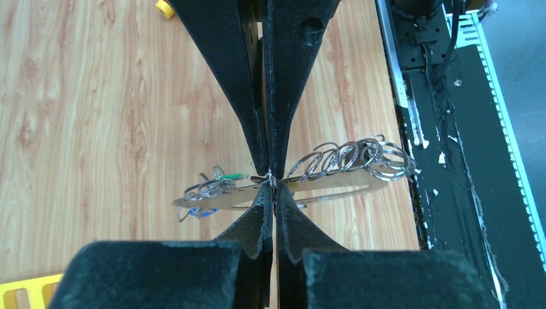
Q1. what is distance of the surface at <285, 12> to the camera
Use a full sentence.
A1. Relative to the camera, the surface at <285, 12> sits at a depth of 80 mm.

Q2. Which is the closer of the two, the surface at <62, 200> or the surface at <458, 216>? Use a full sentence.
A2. Looking at the surface at <62, 200> and the surface at <458, 216>, the camera sits closer to the surface at <458, 216>.

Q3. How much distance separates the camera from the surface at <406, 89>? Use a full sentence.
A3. The surface at <406, 89> is at a depth of 379 mm.

